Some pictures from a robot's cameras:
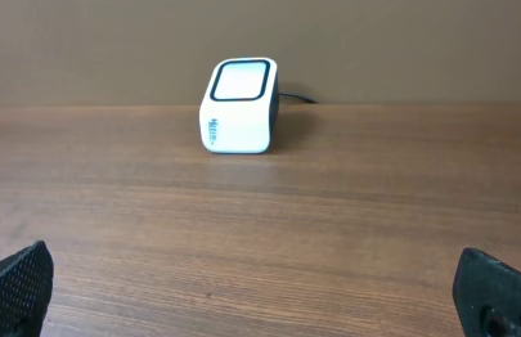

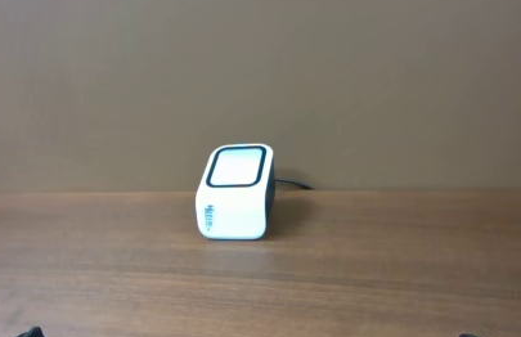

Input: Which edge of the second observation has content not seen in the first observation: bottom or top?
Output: Top
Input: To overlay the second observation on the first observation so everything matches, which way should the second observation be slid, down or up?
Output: Up
